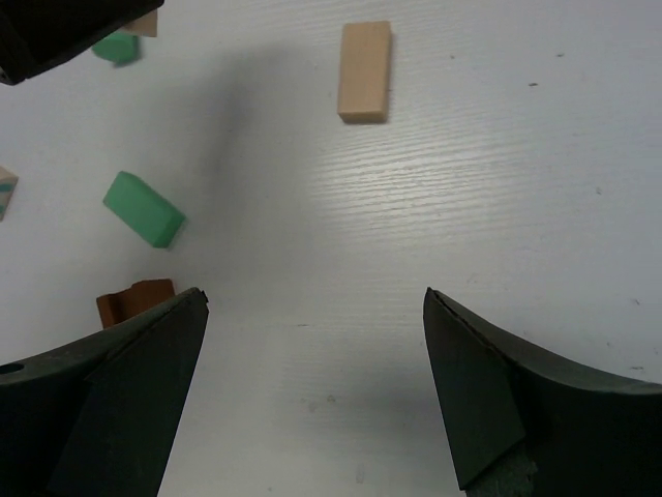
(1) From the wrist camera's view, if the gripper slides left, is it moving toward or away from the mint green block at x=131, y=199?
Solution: toward
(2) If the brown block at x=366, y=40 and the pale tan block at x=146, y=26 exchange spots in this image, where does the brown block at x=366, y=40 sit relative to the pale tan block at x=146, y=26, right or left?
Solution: left
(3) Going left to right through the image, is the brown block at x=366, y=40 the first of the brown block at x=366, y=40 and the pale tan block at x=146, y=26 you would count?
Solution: no
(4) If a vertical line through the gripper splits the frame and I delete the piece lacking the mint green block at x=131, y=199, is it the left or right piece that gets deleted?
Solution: right
